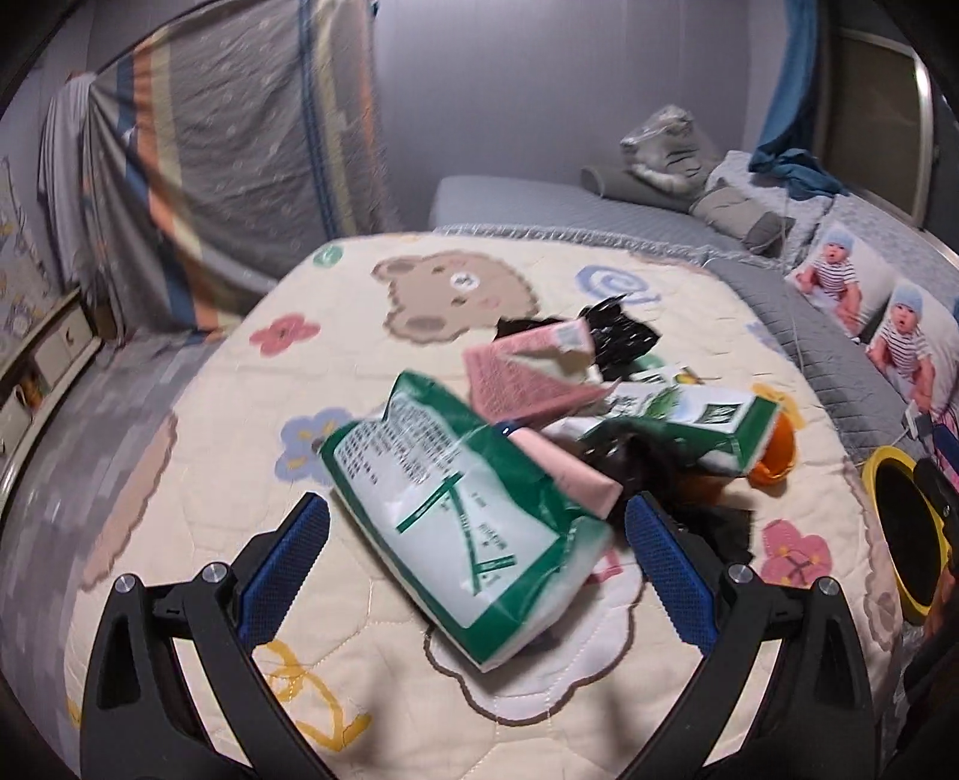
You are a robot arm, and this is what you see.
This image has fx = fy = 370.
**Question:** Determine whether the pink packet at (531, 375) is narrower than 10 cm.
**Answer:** Yes.

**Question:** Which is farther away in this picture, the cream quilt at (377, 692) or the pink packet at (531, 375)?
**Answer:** The pink packet lies farther out.

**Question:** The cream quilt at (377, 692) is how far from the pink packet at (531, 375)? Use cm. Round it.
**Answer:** It comes to 23 cm.

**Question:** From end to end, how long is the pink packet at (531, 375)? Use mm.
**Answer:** Around 95 mm, longest side.

